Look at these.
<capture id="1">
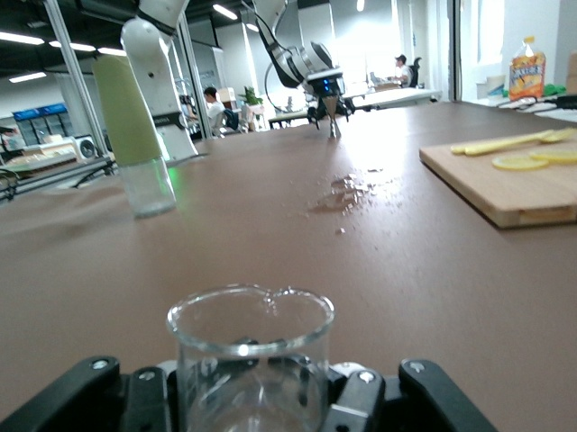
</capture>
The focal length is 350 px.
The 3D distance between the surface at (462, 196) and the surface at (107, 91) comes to 49cm.
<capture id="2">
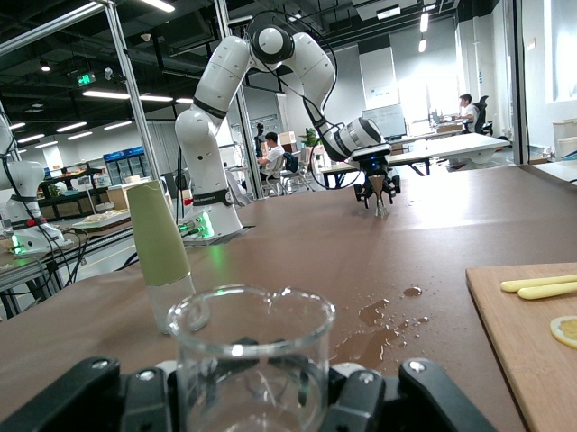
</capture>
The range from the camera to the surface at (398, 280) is 58cm.
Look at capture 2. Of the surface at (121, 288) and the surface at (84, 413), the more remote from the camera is the surface at (121, 288).
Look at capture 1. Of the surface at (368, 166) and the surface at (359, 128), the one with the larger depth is the surface at (359, 128).
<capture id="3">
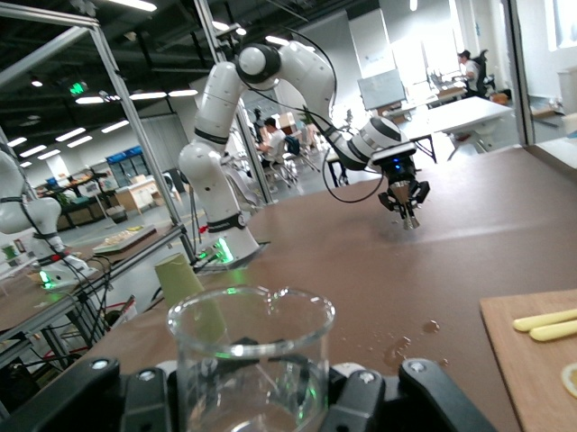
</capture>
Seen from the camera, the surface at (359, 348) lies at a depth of 57cm.
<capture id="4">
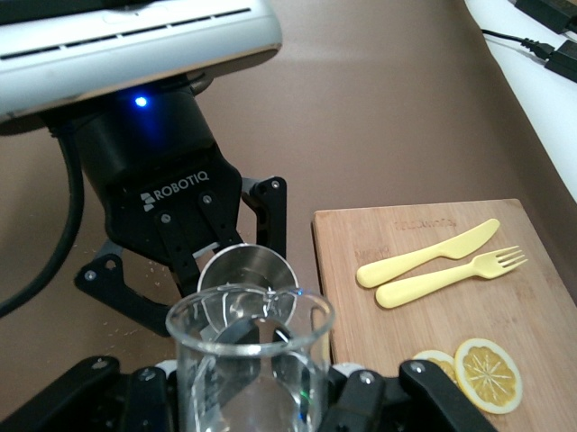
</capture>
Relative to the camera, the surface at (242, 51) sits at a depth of 13cm.
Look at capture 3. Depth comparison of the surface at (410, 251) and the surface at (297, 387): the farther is the surface at (410, 251).
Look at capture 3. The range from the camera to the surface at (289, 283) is 88cm.
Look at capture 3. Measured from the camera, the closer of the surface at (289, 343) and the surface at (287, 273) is the surface at (289, 343).
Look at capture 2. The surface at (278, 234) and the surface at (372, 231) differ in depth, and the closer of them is the surface at (372, 231).
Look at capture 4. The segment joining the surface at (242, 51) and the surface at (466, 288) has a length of 31cm.
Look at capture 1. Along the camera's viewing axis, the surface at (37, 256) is 45cm out.
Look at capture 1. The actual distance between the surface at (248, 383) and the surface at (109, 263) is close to 34cm.
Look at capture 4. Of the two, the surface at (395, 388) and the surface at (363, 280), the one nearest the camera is the surface at (395, 388).
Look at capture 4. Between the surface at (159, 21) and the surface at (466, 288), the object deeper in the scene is the surface at (466, 288).
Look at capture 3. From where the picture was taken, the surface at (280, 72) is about 105cm away.
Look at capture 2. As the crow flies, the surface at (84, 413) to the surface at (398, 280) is 53cm.
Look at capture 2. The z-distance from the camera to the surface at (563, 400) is 27cm.
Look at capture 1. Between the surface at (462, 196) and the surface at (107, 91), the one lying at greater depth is the surface at (107, 91).
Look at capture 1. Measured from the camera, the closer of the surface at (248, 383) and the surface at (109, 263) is the surface at (248, 383).
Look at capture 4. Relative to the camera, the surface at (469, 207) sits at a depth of 39cm.
